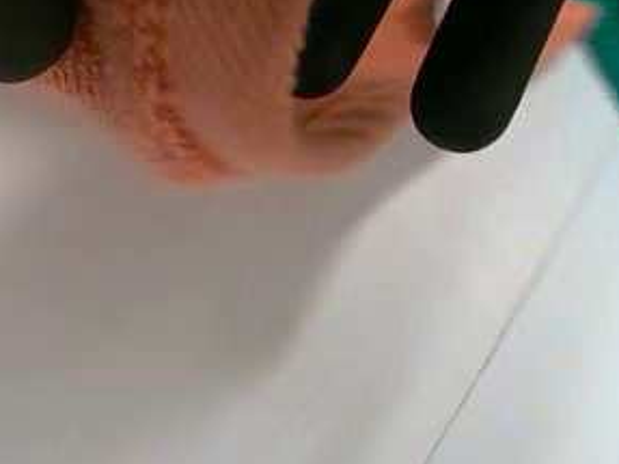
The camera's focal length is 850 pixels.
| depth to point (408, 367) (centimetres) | 25.0 |
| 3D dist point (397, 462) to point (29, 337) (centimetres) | 10.4 |
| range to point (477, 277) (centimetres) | 27.0 |
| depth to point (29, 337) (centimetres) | 20.1 |
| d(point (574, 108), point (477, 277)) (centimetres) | 8.4 |
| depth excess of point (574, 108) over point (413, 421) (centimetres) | 6.7 |
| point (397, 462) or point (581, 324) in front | point (397, 462) |
